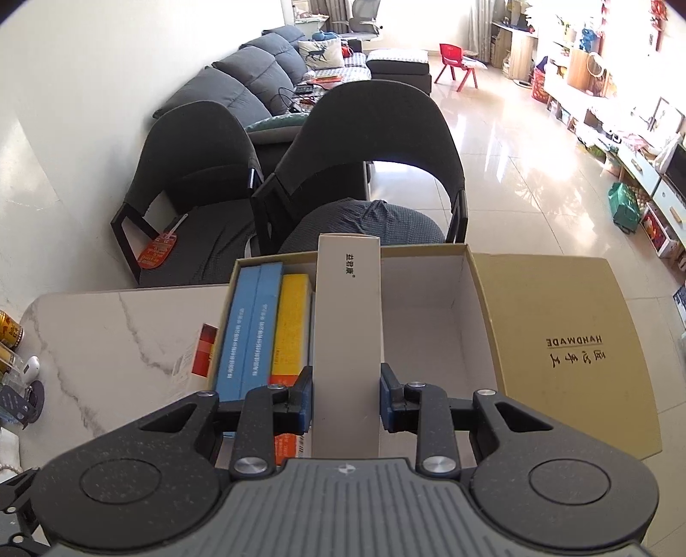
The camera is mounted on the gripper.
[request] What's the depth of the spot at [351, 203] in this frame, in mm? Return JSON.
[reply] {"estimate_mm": 983}
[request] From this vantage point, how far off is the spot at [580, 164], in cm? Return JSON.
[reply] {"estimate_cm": 184.3}
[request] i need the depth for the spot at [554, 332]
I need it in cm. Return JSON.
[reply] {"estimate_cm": 31.1}
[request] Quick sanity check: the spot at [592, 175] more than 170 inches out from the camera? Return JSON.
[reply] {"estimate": false}
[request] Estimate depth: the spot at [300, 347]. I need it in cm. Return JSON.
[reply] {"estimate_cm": 27.9}
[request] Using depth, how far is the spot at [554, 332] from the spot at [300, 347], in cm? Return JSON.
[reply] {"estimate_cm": 28.1}
